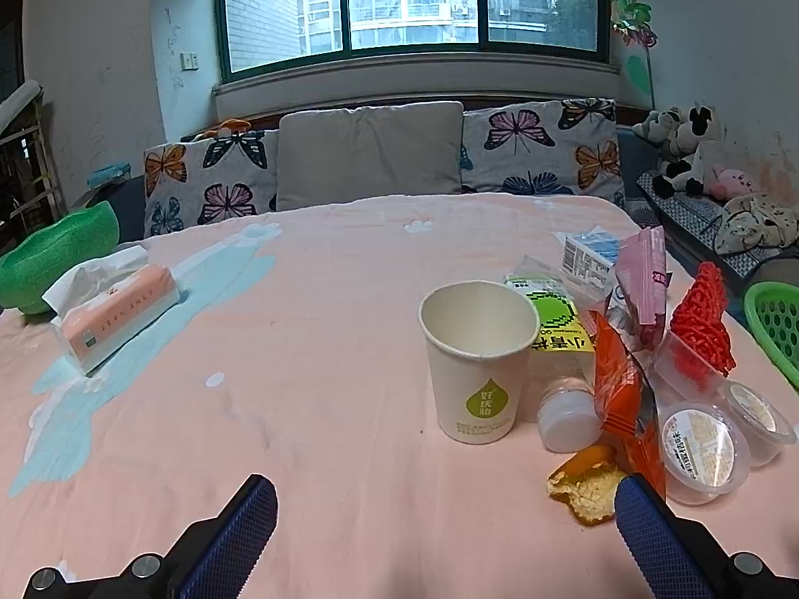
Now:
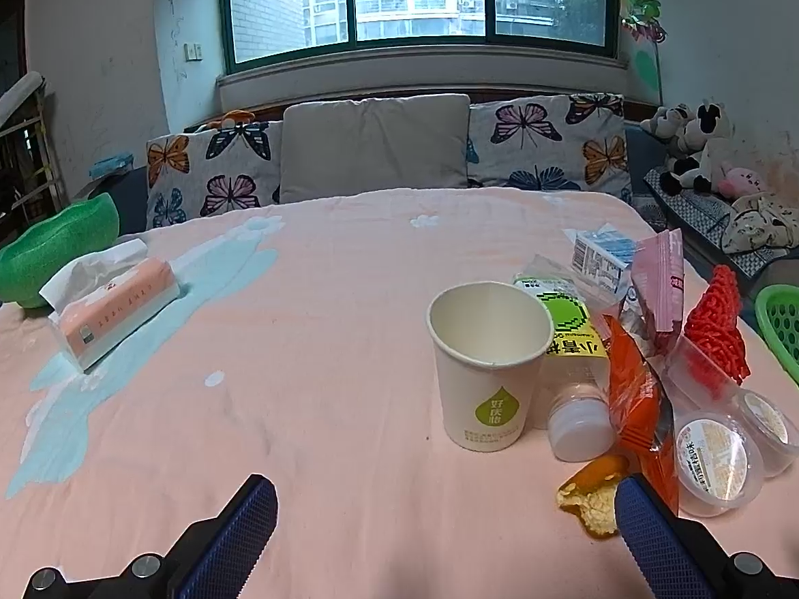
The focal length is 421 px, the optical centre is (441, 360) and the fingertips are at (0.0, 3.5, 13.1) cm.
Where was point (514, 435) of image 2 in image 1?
[505, 428]
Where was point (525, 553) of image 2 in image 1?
[516, 540]
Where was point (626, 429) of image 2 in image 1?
[609, 415]
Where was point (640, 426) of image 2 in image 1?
[622, 412]
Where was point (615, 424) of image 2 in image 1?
[600, 412]
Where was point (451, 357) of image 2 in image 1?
[441, 350]
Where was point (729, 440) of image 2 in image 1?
[716, 429]
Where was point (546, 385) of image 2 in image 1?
[535, 378]
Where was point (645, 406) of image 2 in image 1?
[626, 392]
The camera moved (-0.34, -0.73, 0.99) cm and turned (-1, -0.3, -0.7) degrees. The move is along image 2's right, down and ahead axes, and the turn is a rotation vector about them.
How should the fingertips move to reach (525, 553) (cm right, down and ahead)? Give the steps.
Match in image 1: (516, 540)
Lens distortion: too large to triangulate
Depth by eye ≈ 19.8 cm
Right of the camera ≈ 4.3 cm
Down from the camera ≈ 9.9 cm
From the fingertips = (right, down, depth) - fingertips = (4.3, 9.9, 19.8) - (0.0, 3.5, 13.1) = (4.3, 6.4, 6.7) cm
Between the fingers? no
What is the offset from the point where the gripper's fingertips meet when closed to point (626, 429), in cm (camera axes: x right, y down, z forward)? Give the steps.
Match in image 1: (609, 415)
Lens distortion: too large to triangulate
Depth by eye ≈ 15.9 cm
Right of the camera ≈ 7.5 cm
Down from the camera ≈ 2.8 cm
From the fingertips = (right, down, depth) - fingertips = (7.5, 2.8, 15.9) - (0.0, 3.5, 13.1) = (7.5, -0.7, 2.8) cm
Between the fingers? no
